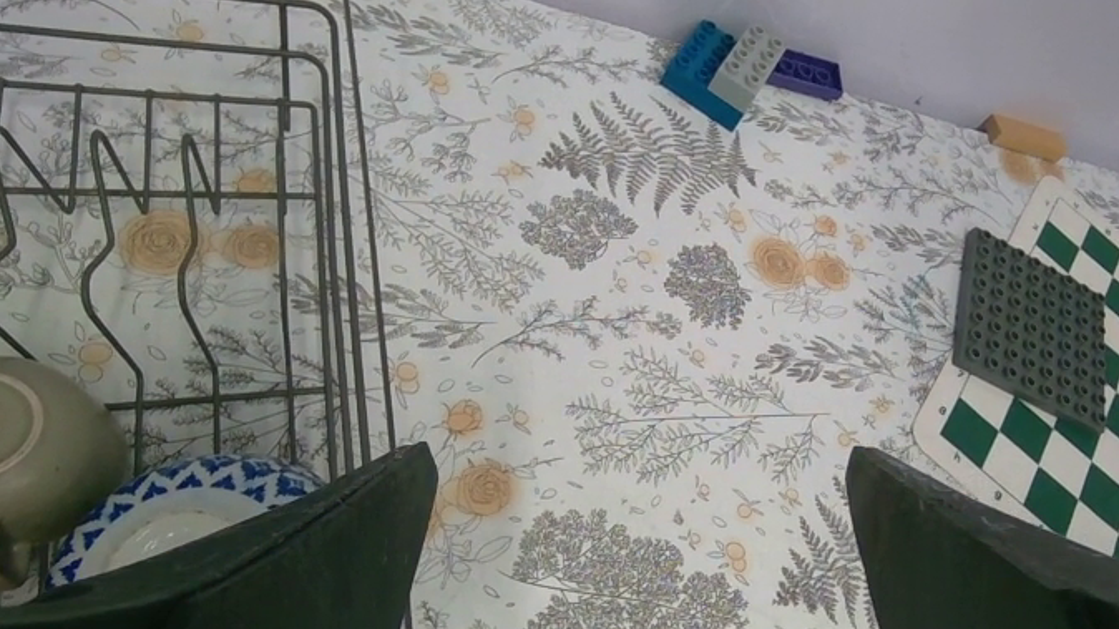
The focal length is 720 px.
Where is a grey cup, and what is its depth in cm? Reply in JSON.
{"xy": [10, 448], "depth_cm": 24.1}
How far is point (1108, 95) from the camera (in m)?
0.600
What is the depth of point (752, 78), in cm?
49.2
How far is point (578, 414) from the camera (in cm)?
39.8
